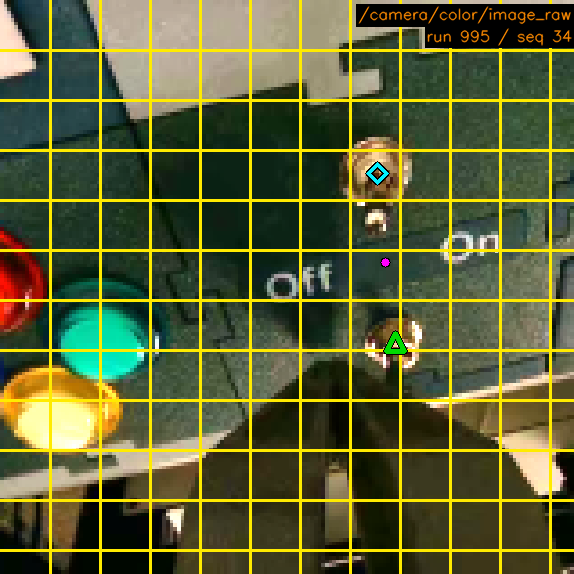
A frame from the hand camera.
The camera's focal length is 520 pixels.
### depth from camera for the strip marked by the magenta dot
About 138 mm from the camera.

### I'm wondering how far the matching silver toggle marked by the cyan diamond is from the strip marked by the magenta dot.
I'd say 29 mm.

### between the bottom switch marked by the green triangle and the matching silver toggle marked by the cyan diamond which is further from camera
The bottom switch, I'd say.

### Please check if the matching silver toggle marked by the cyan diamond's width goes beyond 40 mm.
no

